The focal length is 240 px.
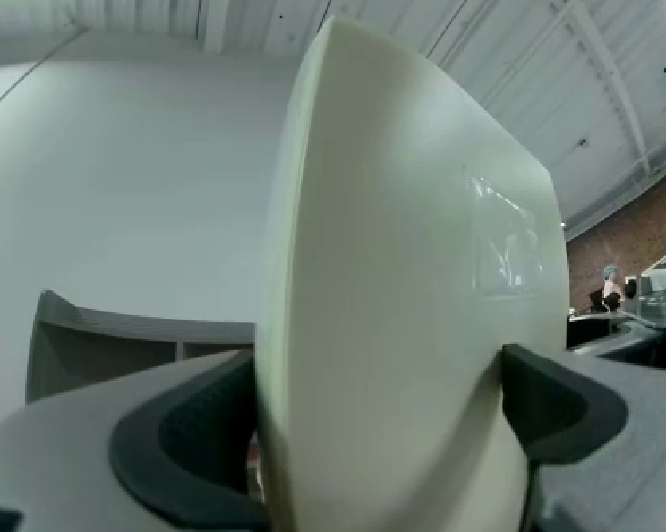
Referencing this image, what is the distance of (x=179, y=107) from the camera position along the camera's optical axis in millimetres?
807

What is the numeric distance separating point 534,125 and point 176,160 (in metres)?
2.82

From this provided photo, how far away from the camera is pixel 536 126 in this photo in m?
1.60

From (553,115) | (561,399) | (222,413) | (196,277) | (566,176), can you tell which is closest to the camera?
(561,399)

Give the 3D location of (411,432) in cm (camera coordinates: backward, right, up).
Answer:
(-9.5, 3.2, -7.7)

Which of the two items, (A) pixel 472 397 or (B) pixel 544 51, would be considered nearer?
(A) pixel 472 397

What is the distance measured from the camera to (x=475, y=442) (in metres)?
0.10

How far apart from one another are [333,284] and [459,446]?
0.359 feet

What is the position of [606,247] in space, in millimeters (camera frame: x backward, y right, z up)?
(-2653, 4926, 185)

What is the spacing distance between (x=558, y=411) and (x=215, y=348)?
0.53 m

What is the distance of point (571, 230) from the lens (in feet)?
10.40

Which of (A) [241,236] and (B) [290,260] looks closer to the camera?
(B) [290,260]

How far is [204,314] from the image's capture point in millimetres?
582

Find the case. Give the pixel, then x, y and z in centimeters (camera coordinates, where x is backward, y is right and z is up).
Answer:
(387, 357), at (-9.3, 2.1, -3.7)

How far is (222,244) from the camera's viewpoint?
66.8 centimetres

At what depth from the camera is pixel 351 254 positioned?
0.09m

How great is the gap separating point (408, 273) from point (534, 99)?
102.20 inches

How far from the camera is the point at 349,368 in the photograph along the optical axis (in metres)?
0.09
